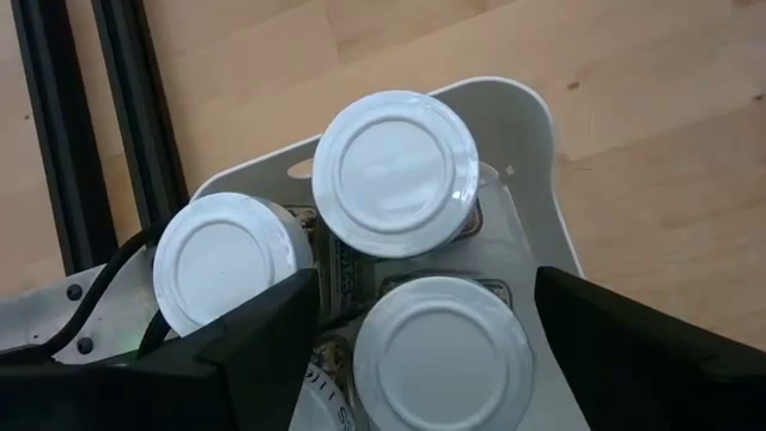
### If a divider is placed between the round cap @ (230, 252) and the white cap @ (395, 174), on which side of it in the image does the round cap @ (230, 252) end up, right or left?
Left.

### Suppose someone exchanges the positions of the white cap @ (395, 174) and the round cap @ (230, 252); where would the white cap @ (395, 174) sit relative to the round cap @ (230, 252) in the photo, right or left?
Left.

